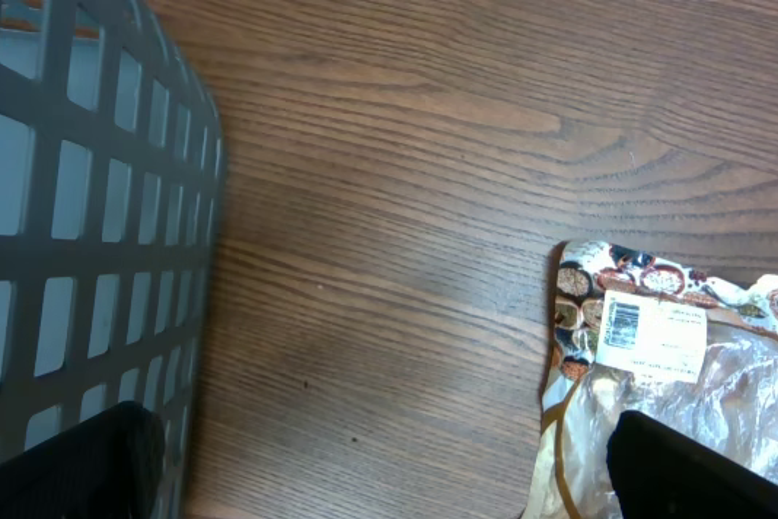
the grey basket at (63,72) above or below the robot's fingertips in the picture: above
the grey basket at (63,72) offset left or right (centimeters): left by 8.3
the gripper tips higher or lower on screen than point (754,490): higher
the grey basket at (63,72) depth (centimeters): 12.3
